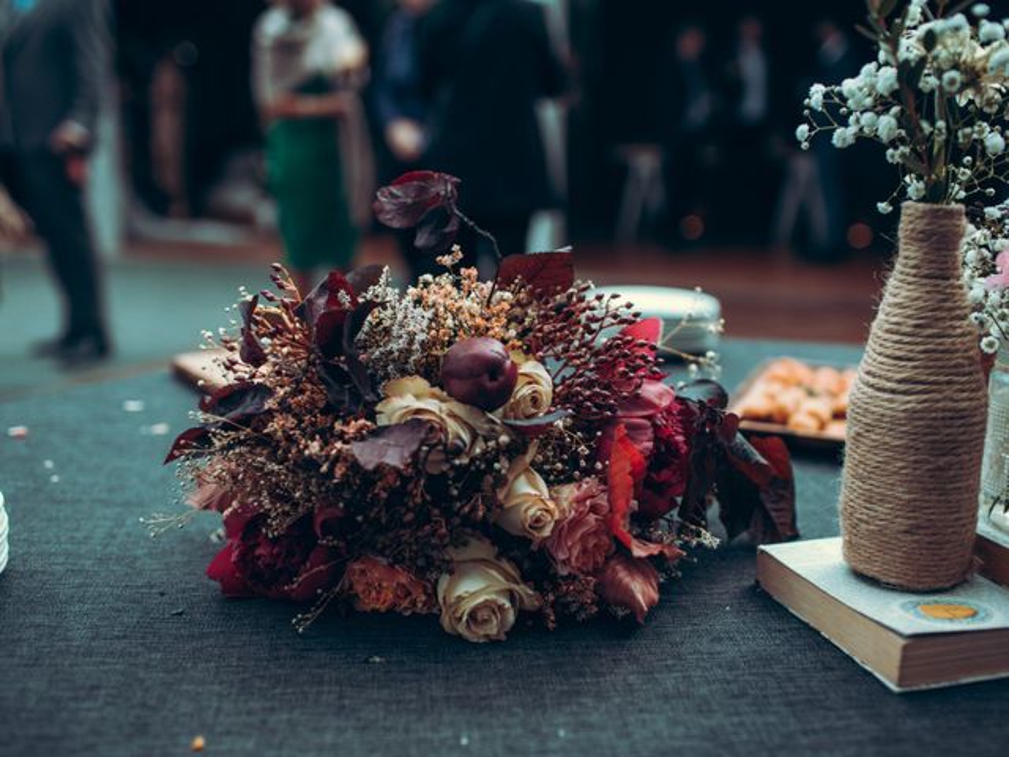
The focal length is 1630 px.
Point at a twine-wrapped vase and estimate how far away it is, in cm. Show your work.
Pixel: (916, 417)
Edge pixels: (904, 587), (932, 205)
Size in the image = sqrt((932 - 904)**2 + (587 - 205)**2) = 383 px
True size ~ 22.3 cm
Distance from the camera = focal length * true size / size in the image = 1630 * 22.3 / 383 = 94.9 cm
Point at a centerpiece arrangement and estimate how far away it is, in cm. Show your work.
Pixel: (465, 442)
Edge pixels: (201, 413), (787, 475)
Size in the image = sqrt((787 - 201)**2 + (475 - 413)**2) = 589 px
True size ~ 35.7 cm
Distance from the camera = focal length * true size / size in the image = 1630 * 35.7 / 589 = 98.8 cm
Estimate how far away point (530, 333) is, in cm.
100.4
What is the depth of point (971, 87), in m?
0.936
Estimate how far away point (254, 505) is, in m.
0.988
